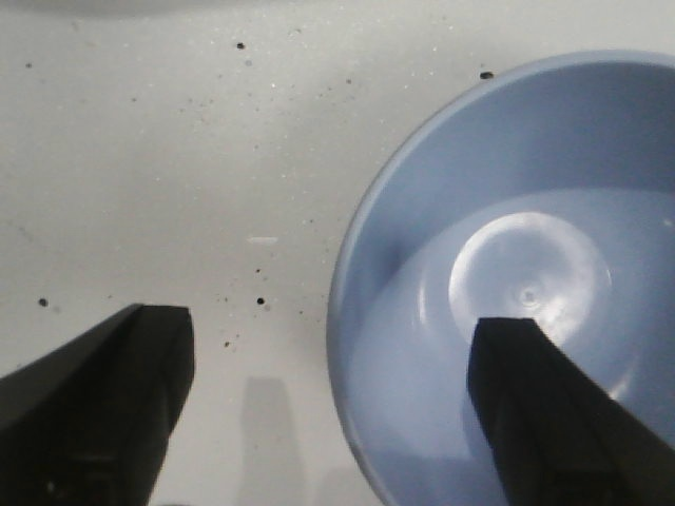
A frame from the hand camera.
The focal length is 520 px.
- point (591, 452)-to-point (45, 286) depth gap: 11.3 cm
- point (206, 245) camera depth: 18.3 cm
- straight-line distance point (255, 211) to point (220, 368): 5.8 cm
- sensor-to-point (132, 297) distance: 18.5 cm
